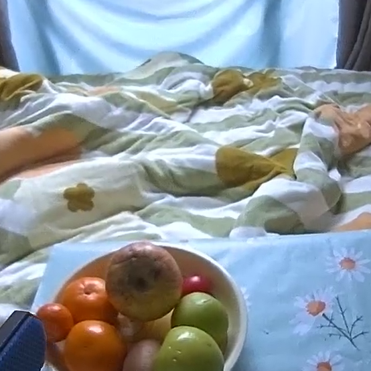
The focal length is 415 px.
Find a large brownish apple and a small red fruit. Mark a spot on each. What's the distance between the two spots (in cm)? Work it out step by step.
Large brownish apple: at (144, 279), depth: about 35.6 cm
Small red fruit: at (195, 284), depth: about 41.4 cm
Offset in the image plane: about 4.4 cm
Depth offset = 41.4 - 35.6 = 5.8 cm
Distance = sqrt(offset in the image plane^2 + depth offset^2) = sqrt(4.4^2 + 5.8^2) = 7.3 cm
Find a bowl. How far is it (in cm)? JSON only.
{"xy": [234, 288], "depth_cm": 40.0}
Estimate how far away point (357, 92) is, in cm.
123.3
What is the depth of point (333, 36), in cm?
158.5
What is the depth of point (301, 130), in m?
1.036
